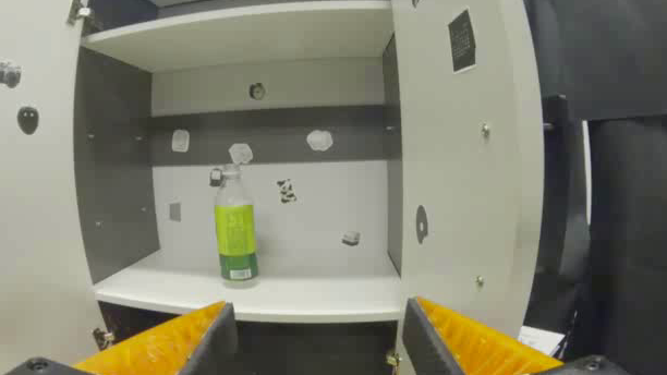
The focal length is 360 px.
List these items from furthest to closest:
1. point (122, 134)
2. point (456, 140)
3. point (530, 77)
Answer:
point (122, 134) > point (456, 140) > point (530, 77)

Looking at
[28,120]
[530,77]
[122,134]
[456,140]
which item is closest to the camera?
[530,77]

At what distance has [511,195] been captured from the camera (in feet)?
0.516

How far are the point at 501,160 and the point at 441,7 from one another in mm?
148

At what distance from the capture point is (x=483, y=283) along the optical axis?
18.8 cm

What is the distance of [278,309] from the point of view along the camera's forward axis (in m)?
0.462

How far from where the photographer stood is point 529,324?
0.975 metres

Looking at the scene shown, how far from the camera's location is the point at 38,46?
29.7 centimetres

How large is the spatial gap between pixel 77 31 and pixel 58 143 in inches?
7.93

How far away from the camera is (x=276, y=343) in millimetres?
656

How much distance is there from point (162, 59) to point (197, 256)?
46.5cm

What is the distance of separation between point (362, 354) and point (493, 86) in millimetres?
632

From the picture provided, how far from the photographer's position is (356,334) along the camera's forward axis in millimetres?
697

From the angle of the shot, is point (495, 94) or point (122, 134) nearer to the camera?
point (495, 94)

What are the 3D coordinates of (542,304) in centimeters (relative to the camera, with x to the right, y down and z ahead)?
(69.9, 45.0, 95.4)

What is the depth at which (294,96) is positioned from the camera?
681 millimetres

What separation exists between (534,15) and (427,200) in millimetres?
1002

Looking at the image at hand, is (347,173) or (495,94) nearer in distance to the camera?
(495,94)

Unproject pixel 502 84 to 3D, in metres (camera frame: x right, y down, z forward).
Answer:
(0.087, -0.057, 0.155)

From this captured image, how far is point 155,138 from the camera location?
26.56 inches

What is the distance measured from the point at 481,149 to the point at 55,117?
0.508 metres

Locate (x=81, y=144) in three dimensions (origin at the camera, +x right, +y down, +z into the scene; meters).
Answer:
(-0.388, -0.070, 0.432)

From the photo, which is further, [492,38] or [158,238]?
[158,238]
